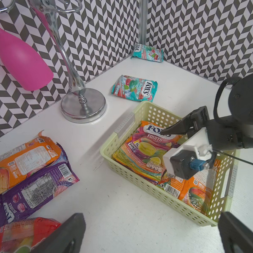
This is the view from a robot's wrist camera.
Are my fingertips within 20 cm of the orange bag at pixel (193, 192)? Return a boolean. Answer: False
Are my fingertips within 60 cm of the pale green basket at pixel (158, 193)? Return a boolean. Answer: True
